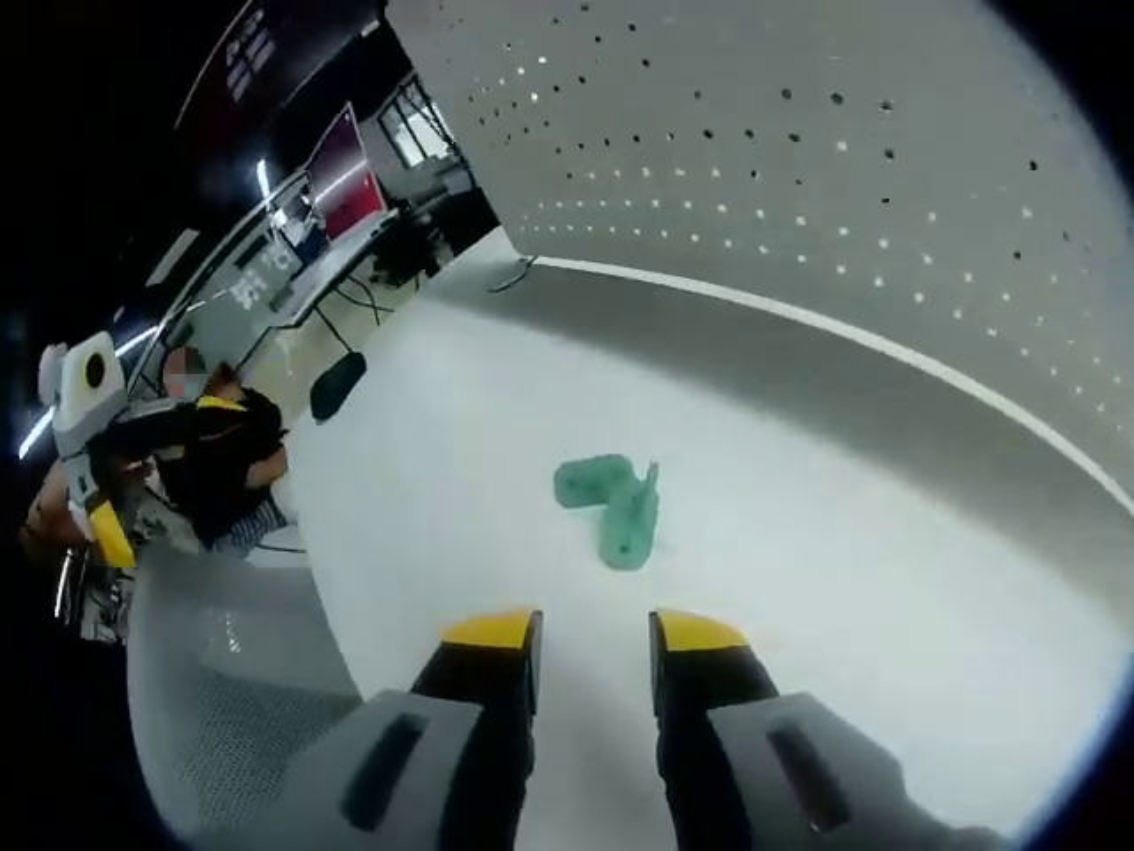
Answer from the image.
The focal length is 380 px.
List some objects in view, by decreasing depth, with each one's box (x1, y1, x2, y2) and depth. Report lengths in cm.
red monitor: [307, 105, 386, 239], 49.0 cm
green plastic part: [553, 454, 636, 509], 19.9 cm
green plastic part: [599, 463, 659, 571], 17.7 cm

